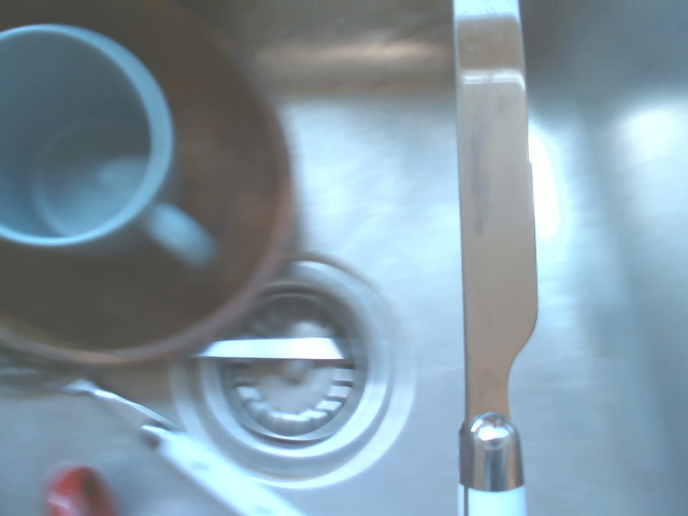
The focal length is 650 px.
Looking at this photo, what's the depth of the surface at [346, 187]? Give it in meters.
Answer: approximately 0.364 m
The surface at [538, 426] is how far from the camera? Give it in meters.
Answer: approximately 0.343 m
At what distance from the camera does the drain at [288, 388] appear? Give it in meters.
Answer: approximately 0.346 m
What is the depth value of the surface at [320, 174]? Give it in meters.
Answer: approximately 0.365 m
